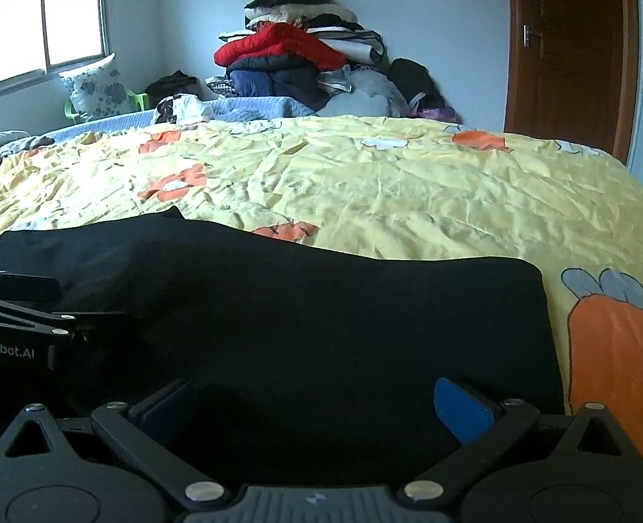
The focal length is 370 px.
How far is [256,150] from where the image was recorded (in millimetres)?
521

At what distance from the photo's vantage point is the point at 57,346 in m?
0.122

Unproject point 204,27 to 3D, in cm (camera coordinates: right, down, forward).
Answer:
(-90.1, -186.6, 241.8)

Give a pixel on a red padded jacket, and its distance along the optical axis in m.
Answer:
(280, 46), 1.659 m

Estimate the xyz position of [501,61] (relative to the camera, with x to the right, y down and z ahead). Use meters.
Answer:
(1.133, -1.293, 1.925)

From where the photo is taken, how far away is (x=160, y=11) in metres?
2.426

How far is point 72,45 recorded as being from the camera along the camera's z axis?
1.882m

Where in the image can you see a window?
(40, 15)

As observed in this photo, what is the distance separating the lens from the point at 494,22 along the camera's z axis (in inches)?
71.21

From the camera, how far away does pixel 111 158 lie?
599mm

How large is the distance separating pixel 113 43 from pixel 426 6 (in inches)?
88.81

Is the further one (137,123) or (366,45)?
(366,45)

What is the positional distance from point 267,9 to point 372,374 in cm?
231.3

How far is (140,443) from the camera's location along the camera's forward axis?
6.4cm

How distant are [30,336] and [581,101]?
2.665 m

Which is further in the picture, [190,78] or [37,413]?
[190,78]

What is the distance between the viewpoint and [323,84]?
6.173ft

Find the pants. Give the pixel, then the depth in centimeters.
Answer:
(543,318), 15.7 centimeters

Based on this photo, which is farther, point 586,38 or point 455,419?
point 586,38

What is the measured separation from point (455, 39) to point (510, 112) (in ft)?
1.908
